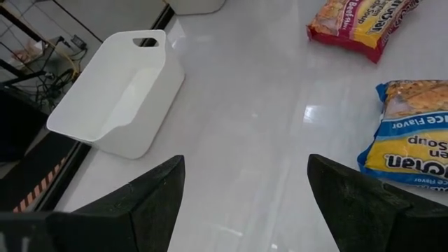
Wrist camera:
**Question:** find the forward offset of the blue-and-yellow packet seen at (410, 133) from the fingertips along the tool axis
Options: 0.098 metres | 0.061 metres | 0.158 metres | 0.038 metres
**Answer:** 0.098 metres

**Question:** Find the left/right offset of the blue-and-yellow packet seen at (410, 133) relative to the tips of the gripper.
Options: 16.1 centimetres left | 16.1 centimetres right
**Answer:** 16.1 centimetres right

